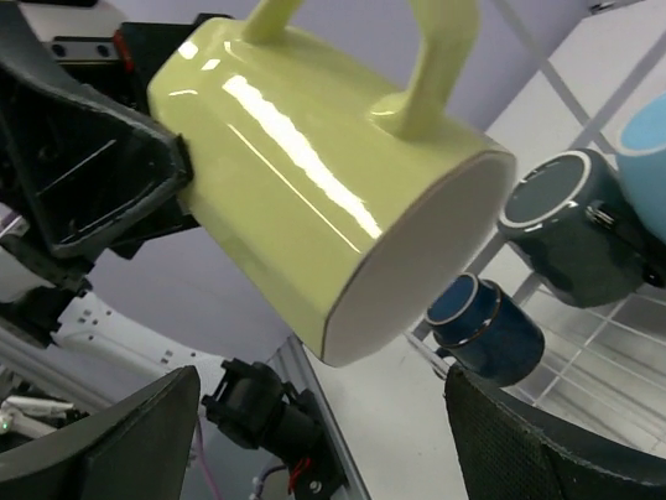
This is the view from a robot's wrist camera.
1. How far does the mug near (x=568, y=222) extend at its longest? Report lengths in mm. Roughly is fine. Don't use digits.
One hundred fourteen millimetres.
2. Is the breadth of the mug near (x=568, y=222) smaller than 200 millimetres? (Y/N)
Y.
3. Please determine how far apart the mug near (x=568, y=222) and the dark blue cup near (x=480, y=328) are. Report lengths in mm. Roughly is fine. Don't use digits.
Ninety-two millimetres.
4. Estimate depth: the dark blue cup. Report lengths in mm. Roughly is fine. Don't use digits.
Three hundred fifty-one millimetres.
